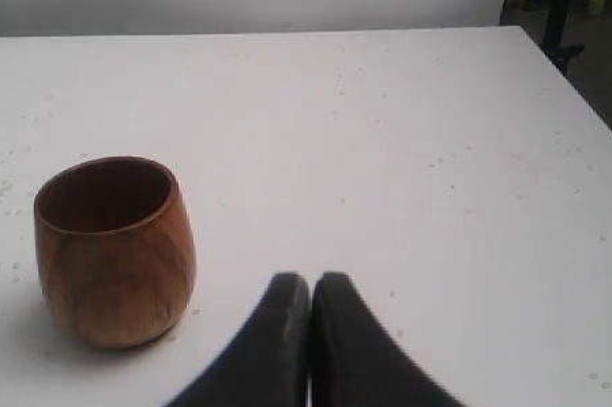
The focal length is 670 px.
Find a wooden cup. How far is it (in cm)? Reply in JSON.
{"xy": [117, 255], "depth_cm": 31.0}
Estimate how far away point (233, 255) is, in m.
0.40
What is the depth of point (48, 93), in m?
0.58
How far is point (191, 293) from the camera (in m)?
0.36
